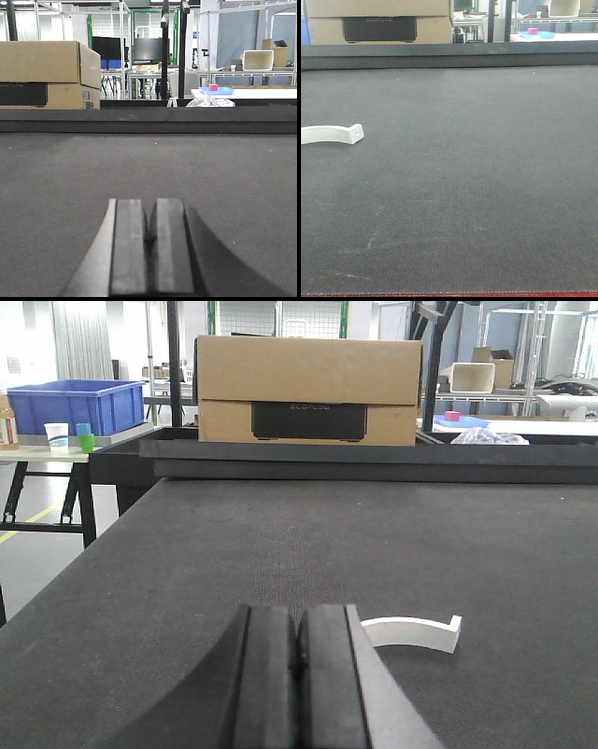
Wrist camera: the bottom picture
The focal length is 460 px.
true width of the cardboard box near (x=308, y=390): 20.6 centimeters
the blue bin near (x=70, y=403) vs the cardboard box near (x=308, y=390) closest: The cardboard box
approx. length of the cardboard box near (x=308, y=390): 45.7 centimeters
